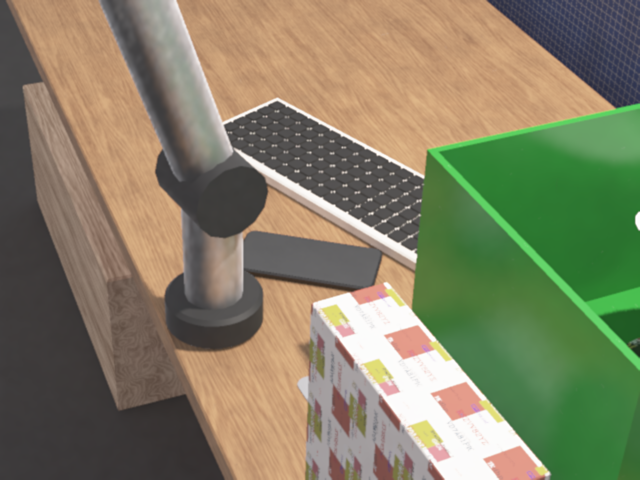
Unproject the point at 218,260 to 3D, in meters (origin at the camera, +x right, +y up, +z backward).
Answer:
(-0.092, -0.019, -1.079)

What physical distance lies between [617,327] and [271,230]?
0.373 meters

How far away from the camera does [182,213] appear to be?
107.0cm

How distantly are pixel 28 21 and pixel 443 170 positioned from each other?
89.1cm

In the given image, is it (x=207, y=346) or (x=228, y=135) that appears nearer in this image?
(x=207, y=346)

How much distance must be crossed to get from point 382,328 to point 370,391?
0.158 ft

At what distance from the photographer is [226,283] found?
1098 millimetres

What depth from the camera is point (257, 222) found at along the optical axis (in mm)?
1288

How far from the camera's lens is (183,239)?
1.087m

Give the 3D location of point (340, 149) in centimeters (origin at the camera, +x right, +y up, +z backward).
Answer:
(2.4, 10.5, -138.3)

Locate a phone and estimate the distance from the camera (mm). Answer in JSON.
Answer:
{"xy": [310, 261], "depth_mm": 1221}

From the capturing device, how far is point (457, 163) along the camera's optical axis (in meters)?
1.011

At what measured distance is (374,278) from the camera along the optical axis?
1.202 m

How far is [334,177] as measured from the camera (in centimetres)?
133.9

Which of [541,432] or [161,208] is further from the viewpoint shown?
[161,208]

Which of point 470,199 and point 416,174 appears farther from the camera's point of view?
point 416,174

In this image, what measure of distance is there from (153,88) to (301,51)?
0.688 metres

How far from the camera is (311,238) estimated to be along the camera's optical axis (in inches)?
49.90
